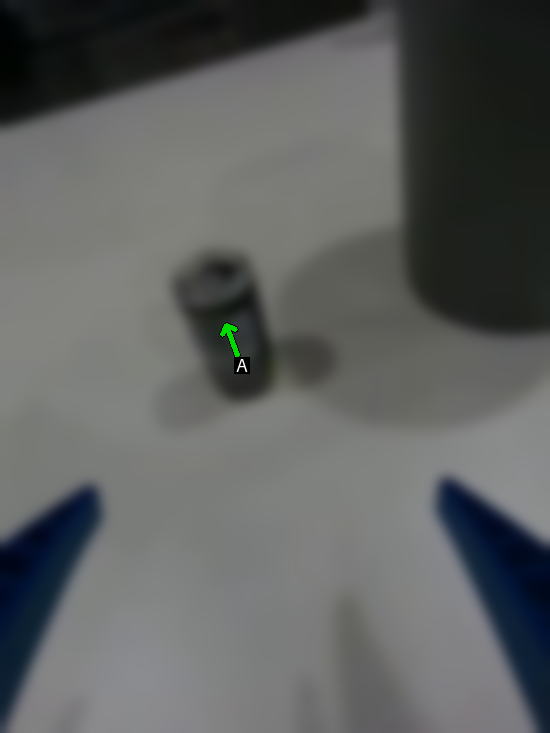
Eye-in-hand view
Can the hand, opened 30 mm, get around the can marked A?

No

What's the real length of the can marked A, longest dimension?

113 mm

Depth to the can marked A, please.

281 mm

